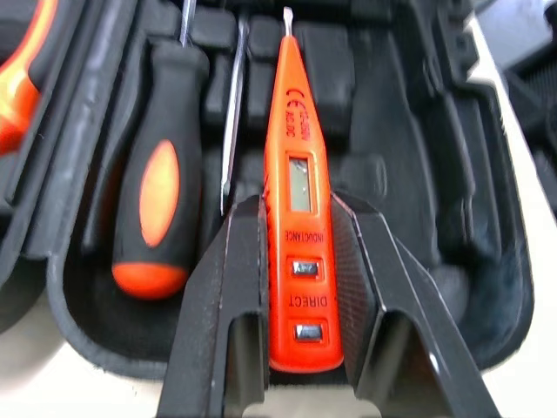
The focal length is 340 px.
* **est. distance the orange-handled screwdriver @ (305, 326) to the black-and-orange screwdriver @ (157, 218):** 0.055 m
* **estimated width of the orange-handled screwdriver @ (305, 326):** 0.018 m
